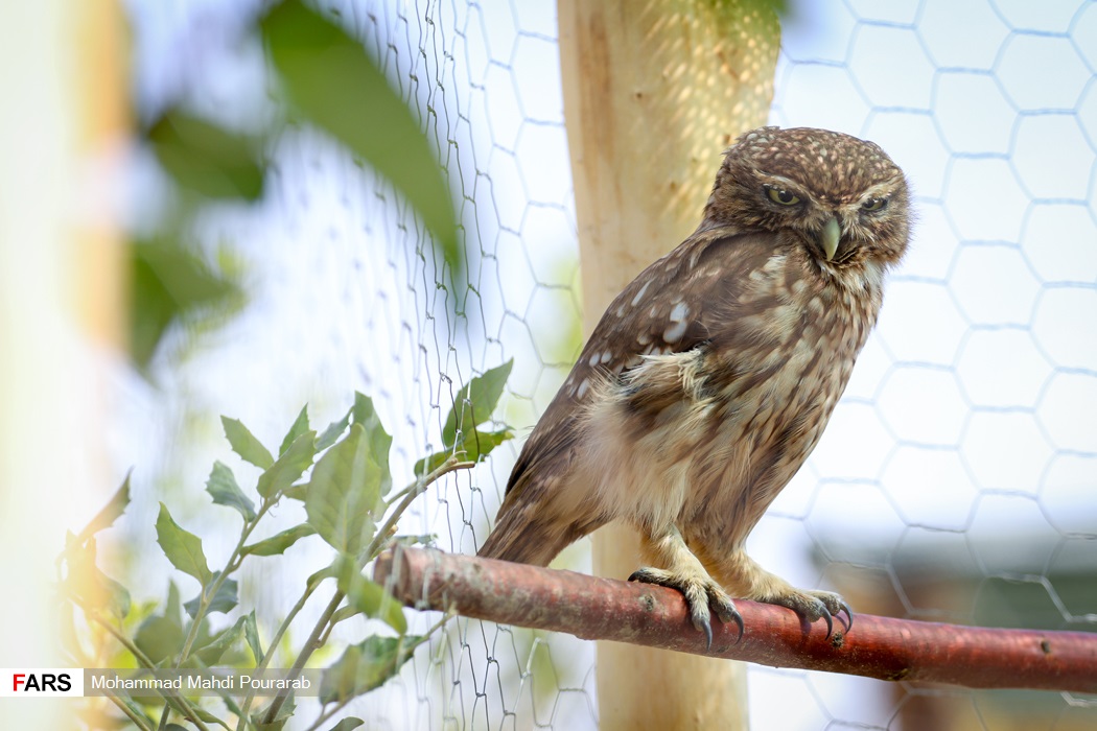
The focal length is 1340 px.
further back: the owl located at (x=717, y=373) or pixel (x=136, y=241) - the owl located at (x=717, y=373)
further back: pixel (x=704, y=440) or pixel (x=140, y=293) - pixel (x=704, y=440)
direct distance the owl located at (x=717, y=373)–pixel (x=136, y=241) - 8.5 inches
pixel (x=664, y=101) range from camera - 18.6 inches
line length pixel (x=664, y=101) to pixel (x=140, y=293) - 10.2 inches
